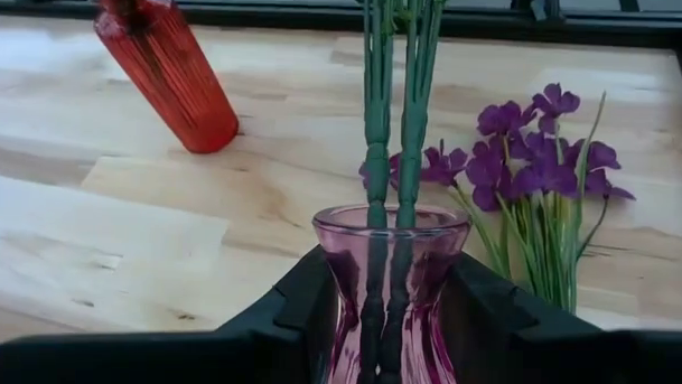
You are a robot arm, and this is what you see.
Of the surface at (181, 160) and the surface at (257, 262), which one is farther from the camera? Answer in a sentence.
The surface at (181, 160) is further.

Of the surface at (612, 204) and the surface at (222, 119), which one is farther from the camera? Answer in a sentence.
The surface at (222, 119) is further.

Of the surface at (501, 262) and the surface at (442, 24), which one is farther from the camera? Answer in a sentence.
The surface at (442, 24) is further.

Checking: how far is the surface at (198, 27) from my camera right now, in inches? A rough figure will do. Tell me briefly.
16 in.

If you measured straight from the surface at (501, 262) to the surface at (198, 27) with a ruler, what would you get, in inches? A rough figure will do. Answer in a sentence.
I get 16 in.

